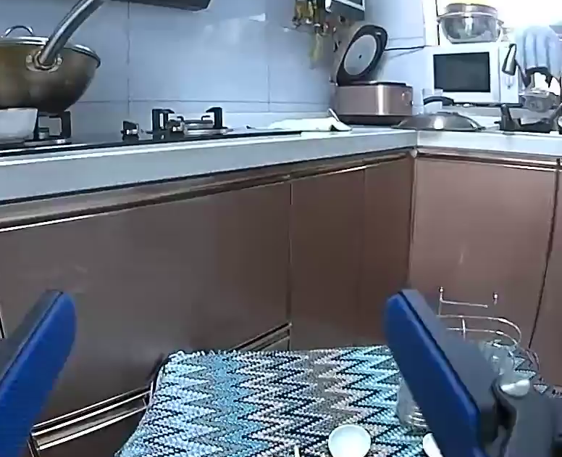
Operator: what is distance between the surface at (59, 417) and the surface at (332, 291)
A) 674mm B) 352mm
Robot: A
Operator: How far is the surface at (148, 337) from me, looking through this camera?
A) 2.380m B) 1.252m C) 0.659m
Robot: C
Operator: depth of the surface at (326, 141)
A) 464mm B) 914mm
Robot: B
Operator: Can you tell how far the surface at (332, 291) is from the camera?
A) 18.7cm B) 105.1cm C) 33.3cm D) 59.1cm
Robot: B
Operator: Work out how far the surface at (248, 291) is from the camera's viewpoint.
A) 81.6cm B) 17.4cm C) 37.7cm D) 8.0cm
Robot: A
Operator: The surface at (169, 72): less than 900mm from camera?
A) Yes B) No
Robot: B
